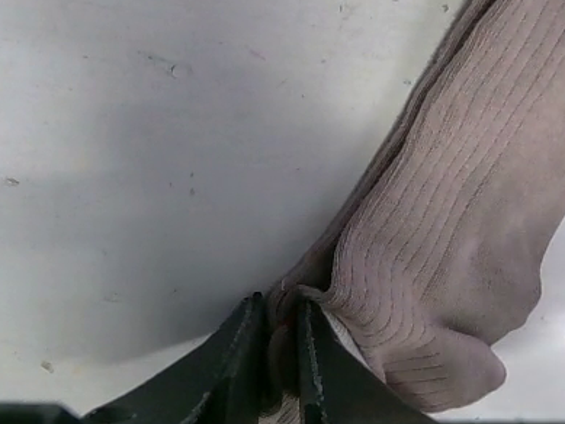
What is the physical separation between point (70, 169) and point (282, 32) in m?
0.05

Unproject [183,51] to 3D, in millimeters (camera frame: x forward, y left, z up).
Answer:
(105, 18, 29)

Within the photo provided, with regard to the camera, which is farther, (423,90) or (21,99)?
(423,90)

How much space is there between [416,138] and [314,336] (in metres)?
0.06

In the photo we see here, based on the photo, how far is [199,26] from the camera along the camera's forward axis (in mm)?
104

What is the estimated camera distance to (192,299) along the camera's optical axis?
0.14 m

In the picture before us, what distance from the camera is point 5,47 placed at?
0.09m

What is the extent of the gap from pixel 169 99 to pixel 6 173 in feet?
0.11

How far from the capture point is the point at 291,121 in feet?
0.40

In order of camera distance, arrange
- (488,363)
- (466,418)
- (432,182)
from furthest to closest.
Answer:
(466,418) → (488,363) → (432,182)

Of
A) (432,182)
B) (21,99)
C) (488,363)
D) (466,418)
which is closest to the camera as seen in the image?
(21,99)

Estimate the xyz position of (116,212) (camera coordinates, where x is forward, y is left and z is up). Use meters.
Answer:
(0.119, 0.034, 0.000)

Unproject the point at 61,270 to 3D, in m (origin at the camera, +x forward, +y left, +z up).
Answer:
(0.121, 0.047, -0.013)

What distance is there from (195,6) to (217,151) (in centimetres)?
3.0

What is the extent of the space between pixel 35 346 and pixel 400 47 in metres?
0.10

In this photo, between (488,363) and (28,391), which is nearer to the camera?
(28,391)

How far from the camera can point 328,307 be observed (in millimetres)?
147

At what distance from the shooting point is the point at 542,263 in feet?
0.65

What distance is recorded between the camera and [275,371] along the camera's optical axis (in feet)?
0.47

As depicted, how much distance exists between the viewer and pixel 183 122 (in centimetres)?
11.3

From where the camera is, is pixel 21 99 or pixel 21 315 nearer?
pixel 21 99

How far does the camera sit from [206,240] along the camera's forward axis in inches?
5.21
